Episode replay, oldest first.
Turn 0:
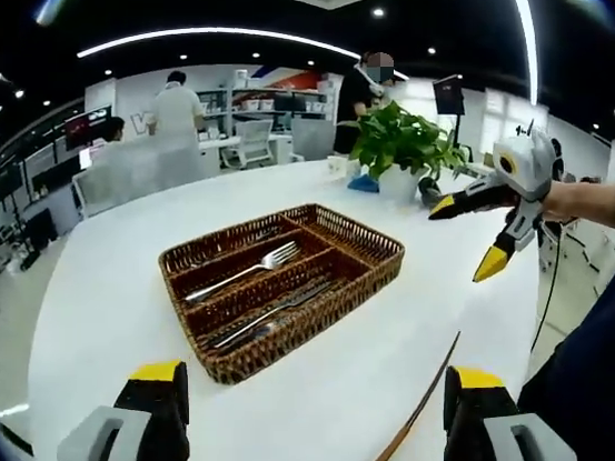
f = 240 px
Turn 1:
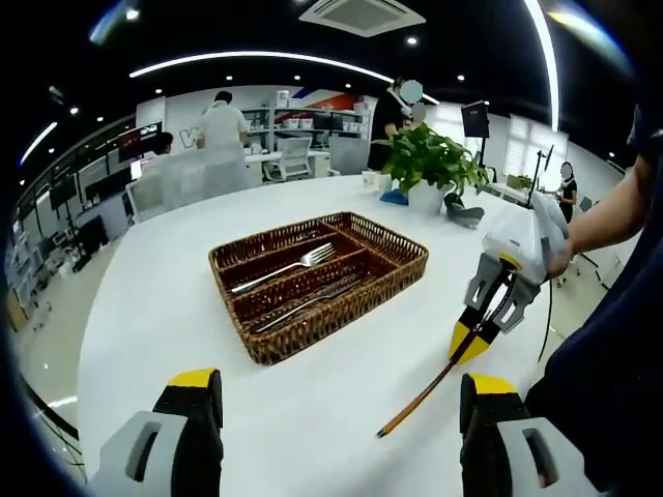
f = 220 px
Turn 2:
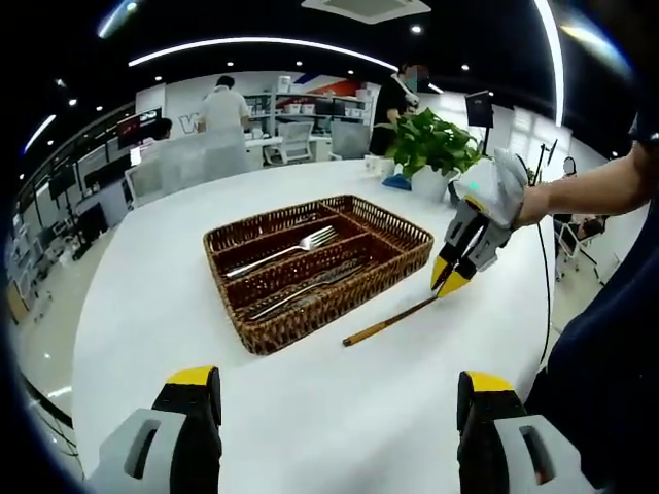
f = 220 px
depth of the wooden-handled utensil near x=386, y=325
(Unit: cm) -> roughly 26.9 cm
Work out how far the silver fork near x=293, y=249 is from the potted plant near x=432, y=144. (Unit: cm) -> roughly 52.7 cm
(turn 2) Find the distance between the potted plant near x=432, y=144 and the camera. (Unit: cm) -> roughly 54.6 cm
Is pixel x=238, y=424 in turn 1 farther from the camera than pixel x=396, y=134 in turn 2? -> no
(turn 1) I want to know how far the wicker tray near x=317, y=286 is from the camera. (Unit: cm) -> roughly 34.8 cm
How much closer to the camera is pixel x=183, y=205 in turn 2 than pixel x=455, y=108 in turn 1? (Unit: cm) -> 290.8 cm
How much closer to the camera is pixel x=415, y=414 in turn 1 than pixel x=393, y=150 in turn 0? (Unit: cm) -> 43.8 cm
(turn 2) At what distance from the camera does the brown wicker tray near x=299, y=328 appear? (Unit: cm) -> roughly 23.3 cm
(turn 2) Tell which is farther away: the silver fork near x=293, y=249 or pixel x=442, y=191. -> pixel x=442, y=191
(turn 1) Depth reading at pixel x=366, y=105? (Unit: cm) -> roughly 413.0 cm
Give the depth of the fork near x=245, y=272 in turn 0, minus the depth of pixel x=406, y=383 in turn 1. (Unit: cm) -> 13.3 cm
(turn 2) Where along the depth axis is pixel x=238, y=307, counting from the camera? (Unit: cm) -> roughly 26.2 cm
